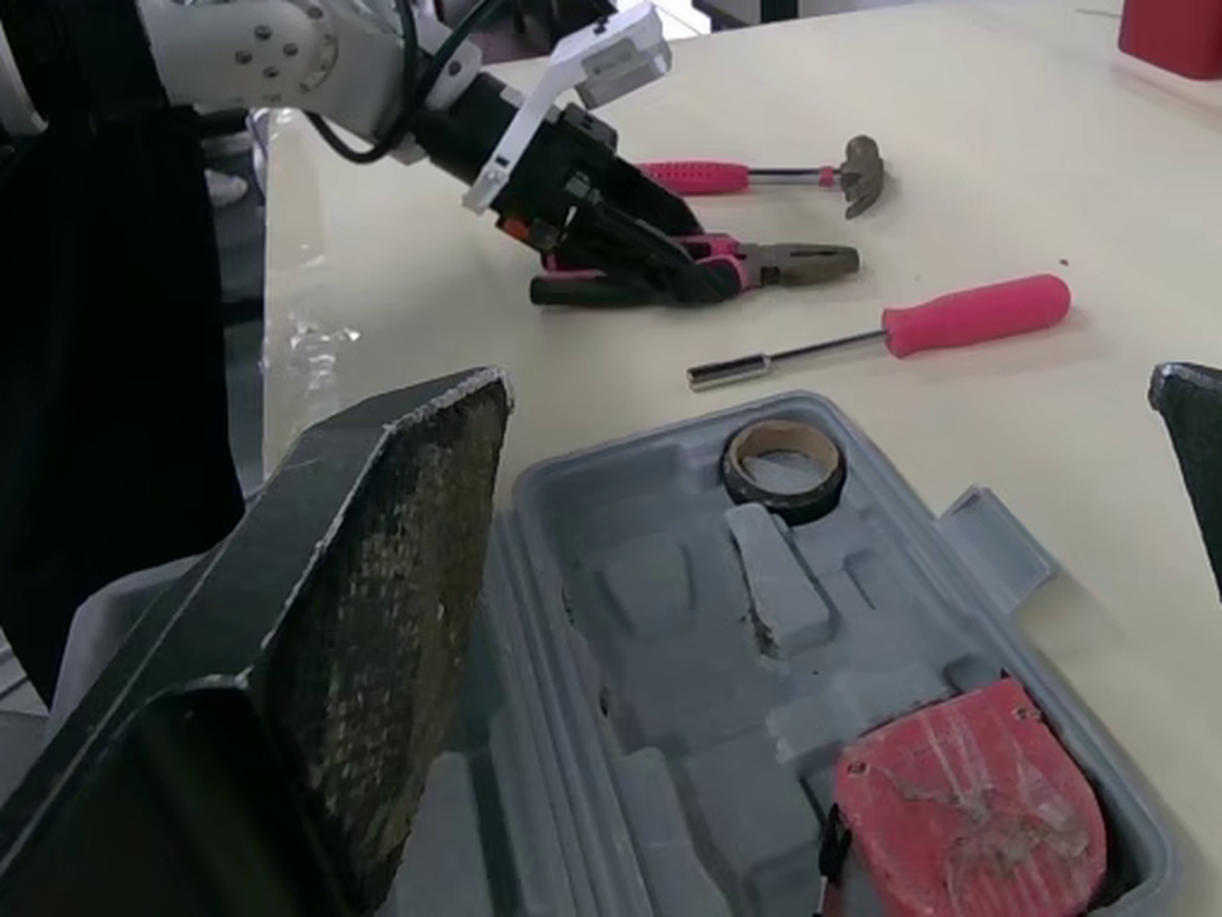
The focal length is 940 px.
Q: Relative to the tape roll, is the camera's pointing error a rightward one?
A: No.
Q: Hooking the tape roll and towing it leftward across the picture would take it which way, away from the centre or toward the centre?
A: Toward the centre.
